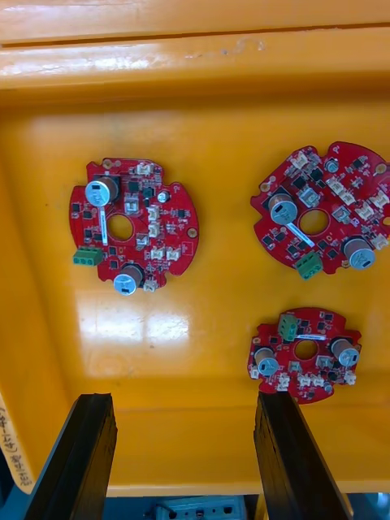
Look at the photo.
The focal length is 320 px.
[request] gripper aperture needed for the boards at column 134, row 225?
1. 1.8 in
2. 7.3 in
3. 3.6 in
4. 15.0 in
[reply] 3
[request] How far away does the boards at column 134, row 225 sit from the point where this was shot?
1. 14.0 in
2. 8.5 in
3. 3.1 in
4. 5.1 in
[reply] 2
